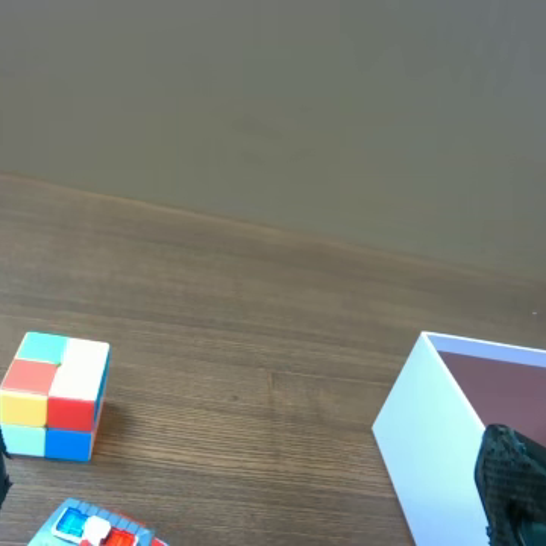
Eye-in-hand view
<question>How far would my fingertips travel in a straight line to get to the cube at 55,379? [millimetres] Reply in plain English.</question>
<answer>About 196 mm.</answer>
